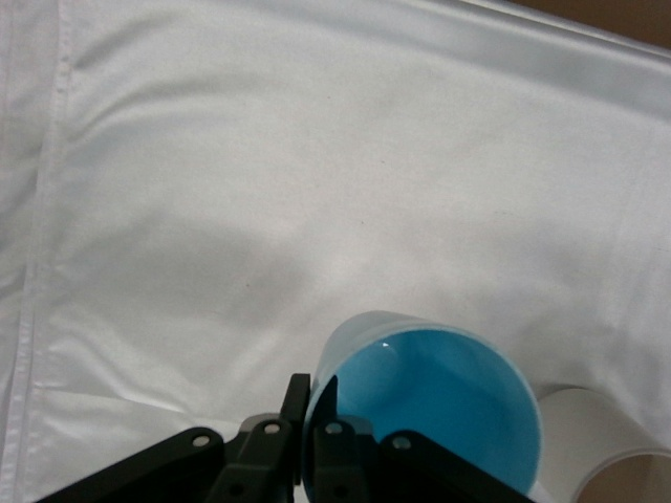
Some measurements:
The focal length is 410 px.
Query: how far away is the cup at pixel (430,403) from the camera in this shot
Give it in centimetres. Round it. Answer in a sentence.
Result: In camera coordinates, the cup at pixel (430,403) has a depth of 20 cm.
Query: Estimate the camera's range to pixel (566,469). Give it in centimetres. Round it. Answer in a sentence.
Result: Seen from the camera, pixel (566,469) lies at a depth of 28 cm.
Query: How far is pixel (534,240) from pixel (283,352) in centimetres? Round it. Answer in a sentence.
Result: Pixel (534,240) and pixel (283,352) sit about 22 cm from each other.
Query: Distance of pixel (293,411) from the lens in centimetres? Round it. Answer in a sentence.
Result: Pixel (293,411) has a depth from the camera of 13 cm.
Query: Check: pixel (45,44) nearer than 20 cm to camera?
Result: no
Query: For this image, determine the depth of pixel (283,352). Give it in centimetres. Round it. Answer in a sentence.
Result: Pixel (283,352) lies at roughly 33 cm from the camera.
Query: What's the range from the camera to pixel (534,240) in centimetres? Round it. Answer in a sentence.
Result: Pixel (534,240) sits 31 cm from the camera.
